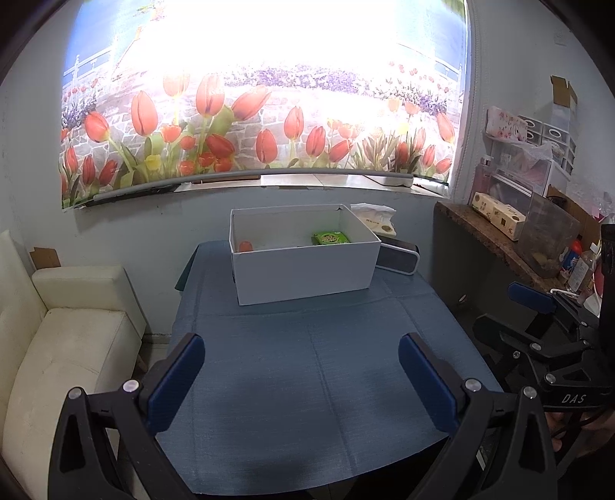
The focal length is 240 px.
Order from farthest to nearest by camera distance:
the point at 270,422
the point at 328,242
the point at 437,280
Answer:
1. the point at 437,280
2. the point at 328,242
3. the point at 270,422

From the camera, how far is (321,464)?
8.62 inches

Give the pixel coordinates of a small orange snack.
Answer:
[245,246]

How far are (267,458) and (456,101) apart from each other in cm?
115.3

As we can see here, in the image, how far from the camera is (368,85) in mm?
539

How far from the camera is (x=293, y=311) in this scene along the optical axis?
0.45 meters

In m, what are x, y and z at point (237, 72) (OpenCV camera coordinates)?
(-0.172, -0.506, 0.449)

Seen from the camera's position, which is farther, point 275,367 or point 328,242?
point 328,242

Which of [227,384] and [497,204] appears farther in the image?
[497,204]

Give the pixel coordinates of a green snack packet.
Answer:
(331, 237)

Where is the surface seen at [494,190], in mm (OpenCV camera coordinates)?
(823, -325, 730)

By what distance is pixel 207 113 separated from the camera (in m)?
0.50

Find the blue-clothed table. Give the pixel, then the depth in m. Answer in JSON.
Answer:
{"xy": [308, 385], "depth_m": 0.320}

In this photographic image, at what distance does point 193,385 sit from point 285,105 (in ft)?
2.21

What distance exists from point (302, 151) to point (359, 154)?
18.9cm

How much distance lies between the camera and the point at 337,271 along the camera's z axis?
46.1 centimetres

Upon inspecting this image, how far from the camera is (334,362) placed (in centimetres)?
35.5

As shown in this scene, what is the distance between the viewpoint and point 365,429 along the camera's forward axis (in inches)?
10.29

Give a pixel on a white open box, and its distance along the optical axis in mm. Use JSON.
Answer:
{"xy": [304, 273], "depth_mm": 440}

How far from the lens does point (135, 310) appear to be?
802 millimetres

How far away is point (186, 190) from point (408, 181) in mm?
803

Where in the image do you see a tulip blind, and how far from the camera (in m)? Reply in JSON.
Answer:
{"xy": [261, 127], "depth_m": 0.562}

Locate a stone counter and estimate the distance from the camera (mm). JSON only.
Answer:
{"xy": [492, 239], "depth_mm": 562}
